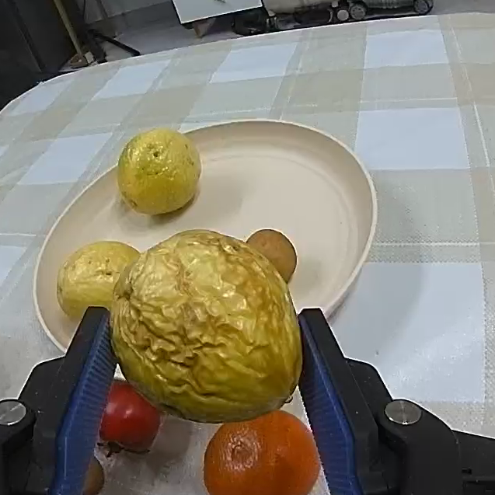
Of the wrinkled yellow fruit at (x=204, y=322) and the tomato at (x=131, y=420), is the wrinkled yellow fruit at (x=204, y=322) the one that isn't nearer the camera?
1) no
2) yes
1
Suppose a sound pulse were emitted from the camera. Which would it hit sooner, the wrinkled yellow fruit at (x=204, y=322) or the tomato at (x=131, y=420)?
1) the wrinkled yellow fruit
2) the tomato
1
